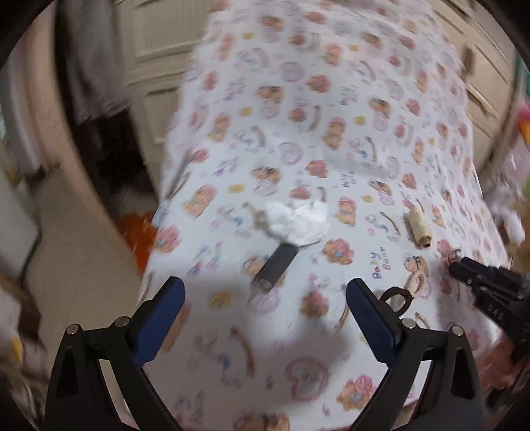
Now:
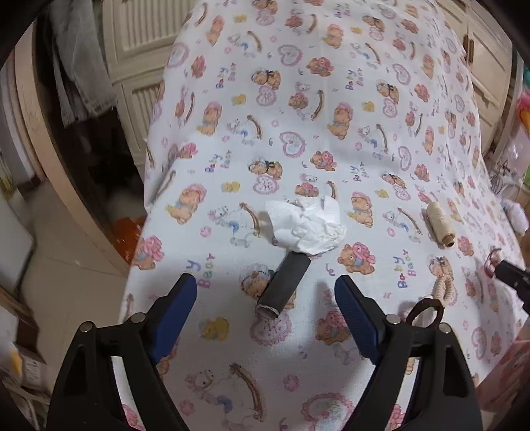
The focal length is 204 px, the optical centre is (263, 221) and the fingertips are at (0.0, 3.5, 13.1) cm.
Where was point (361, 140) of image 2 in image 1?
[352, 151]
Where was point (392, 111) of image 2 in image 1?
[382, 124]
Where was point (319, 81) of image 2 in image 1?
[317, 96]
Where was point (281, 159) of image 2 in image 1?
[280, 166]
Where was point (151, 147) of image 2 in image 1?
[170, 150]
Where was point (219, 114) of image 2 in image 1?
[227, 124]
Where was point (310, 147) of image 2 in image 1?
[306, 156]
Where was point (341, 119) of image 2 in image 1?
[335, 131]
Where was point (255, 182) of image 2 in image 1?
[257, 185]
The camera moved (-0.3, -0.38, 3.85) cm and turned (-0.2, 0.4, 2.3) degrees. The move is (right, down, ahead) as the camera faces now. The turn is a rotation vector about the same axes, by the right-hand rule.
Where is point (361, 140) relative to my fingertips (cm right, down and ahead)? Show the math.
In image 1: (352, 151)
Lens distortion: too large to triangulate
Depth ≈ 22.2 cm
Right of the camera ≈ 12.4 cm
Down from the camera ≈ -10.2 cm
From the fingertips = (right, down, depth) − fingertips = (12.4, -10.2, 22.2) − (0.0, 3.5, 13.1) = (12.4, -13.7, 9.1) cm
Would the fingertips close on that exact spot? no
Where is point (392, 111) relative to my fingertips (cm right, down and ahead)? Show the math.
In image 1: (382, 124)
Lens distortion: too large to triangulate
Depth ≈ 20.5 cm
Right of the camera ≈ 17.3 cm
Down from the camera ≈ -14.9 cm
From the fingertips = (right, down, depth) − fingertips = (17.3, -14.9, 20.5) − (0.0, 3.5, 13.1) = (17.3, -18.4, 7.4) cm
Would the fingertips close on that exact spot? no
